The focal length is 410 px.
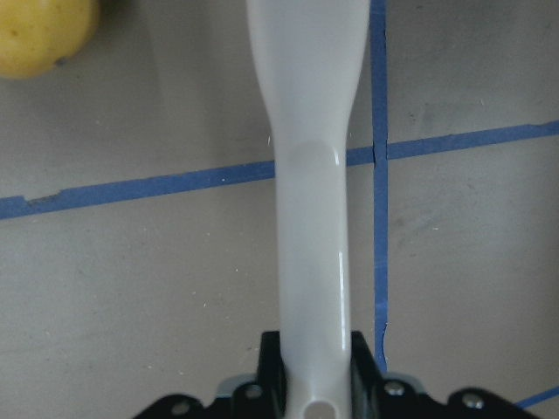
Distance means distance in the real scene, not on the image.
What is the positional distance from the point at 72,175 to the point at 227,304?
10.8 centimetres

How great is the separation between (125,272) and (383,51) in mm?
185

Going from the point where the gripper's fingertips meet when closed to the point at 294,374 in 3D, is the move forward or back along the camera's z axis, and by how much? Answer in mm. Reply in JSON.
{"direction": "back", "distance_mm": 27}

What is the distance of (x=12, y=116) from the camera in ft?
0.588

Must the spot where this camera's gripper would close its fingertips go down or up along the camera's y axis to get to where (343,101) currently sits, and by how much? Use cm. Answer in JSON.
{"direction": "up", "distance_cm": 9.4}

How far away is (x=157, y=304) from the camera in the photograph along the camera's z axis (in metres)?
0.223

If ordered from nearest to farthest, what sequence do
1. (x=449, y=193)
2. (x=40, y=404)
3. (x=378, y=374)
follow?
1. (x=378, y=374)
2. (x=40, y=404)
3. (x=449, y=193)

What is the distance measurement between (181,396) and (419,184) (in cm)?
19.9

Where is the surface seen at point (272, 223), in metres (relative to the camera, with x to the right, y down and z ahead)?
(-0.004, 0.007, 0.233)

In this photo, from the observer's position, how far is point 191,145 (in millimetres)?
207

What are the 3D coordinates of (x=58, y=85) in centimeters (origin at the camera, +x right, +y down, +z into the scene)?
(-10.0, -5.6, 18.2)

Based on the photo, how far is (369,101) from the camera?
9.10 inches

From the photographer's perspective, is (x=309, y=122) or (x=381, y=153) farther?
(x=381, y=153)

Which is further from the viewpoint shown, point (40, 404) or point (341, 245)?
point (40, 404)

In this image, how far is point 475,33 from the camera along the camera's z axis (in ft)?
0.790

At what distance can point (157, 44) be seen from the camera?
190 mm

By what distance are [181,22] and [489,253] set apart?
0.252m

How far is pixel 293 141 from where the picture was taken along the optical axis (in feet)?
0.430

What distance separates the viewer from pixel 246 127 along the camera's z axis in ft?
0.699

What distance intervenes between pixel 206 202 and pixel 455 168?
16.1cm

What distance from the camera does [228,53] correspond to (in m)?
0.201

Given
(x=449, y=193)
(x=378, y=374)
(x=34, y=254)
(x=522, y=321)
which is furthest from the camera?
(x=522, y=321)

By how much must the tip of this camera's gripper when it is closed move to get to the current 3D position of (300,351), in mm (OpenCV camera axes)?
(-6, -12, -28)

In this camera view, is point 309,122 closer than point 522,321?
Yes

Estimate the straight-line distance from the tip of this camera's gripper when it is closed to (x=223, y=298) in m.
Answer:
0.088

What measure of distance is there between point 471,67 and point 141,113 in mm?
194

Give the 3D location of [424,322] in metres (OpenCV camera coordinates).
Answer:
(0.103, 0.080, 0.290)
